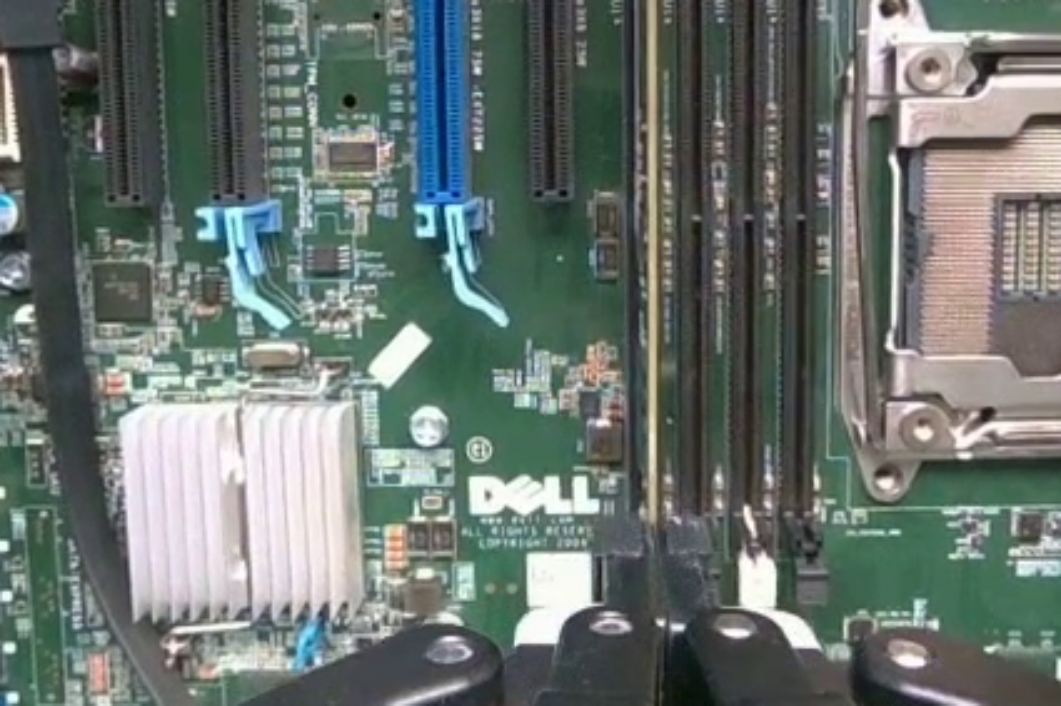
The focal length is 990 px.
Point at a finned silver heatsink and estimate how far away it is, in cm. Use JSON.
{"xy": [243, 505], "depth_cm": 19.4}
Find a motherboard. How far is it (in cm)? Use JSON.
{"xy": [642, 71], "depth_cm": 19.0}
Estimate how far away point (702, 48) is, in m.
0.191
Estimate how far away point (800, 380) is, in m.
0.196
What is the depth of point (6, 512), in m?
0.203
